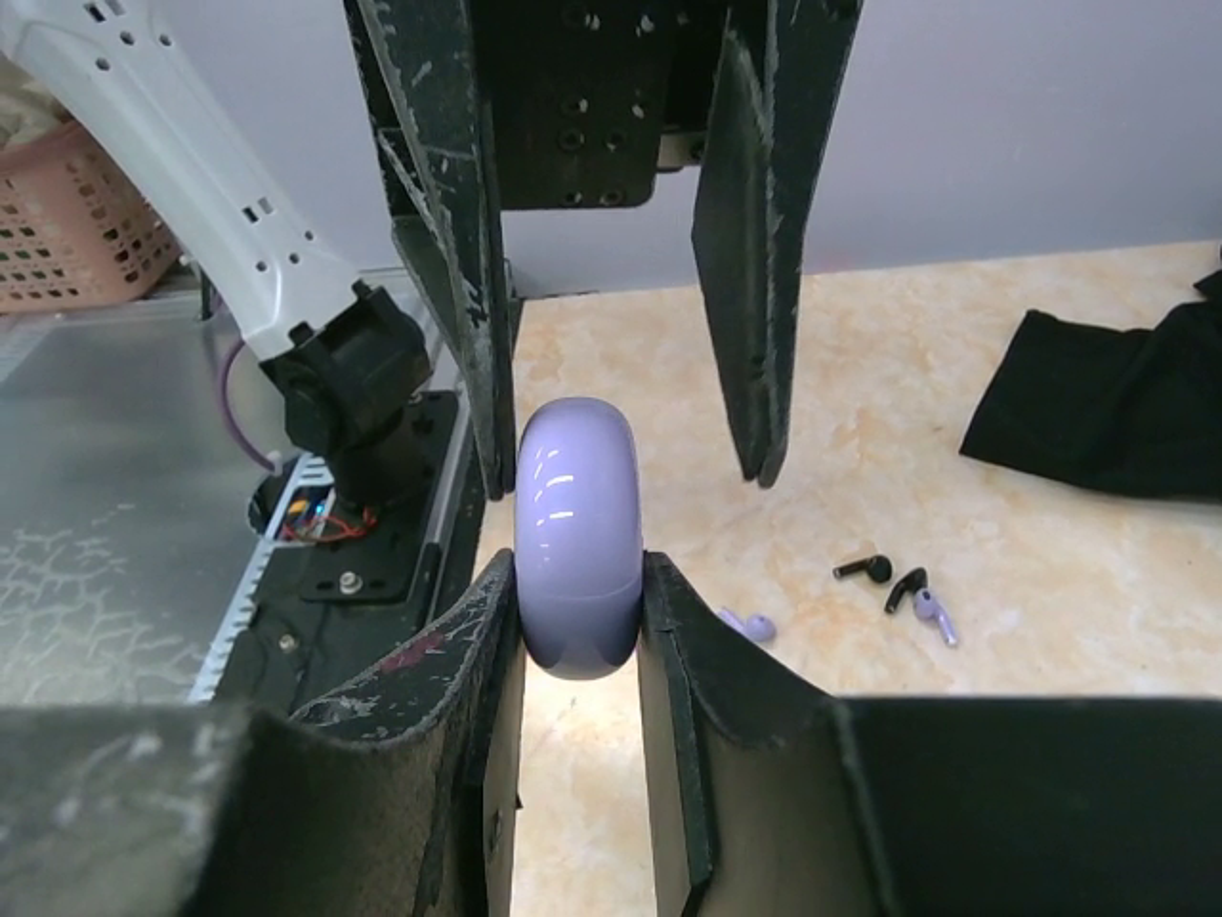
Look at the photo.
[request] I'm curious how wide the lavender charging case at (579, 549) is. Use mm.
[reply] about 19 millimetres
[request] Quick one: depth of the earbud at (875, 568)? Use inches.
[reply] about 17.1 inches
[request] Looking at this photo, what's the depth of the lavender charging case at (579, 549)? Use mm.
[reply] about 112 millimetres
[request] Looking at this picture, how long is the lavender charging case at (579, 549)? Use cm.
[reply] about 4.6 centimetres
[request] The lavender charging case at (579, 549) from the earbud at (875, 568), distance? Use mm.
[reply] about 363 millimetres
